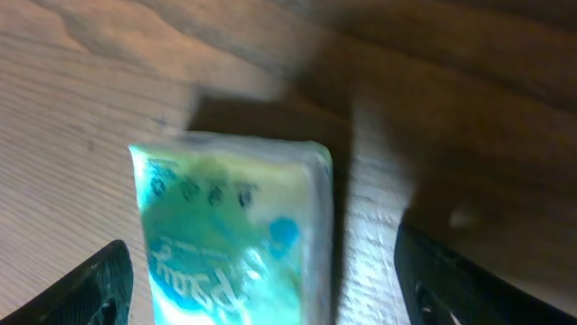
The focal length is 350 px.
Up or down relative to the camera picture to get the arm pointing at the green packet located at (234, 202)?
It has to go up to point at the green packet located at (234, 202).

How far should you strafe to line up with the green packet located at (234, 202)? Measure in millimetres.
Probably 5mm to the left.

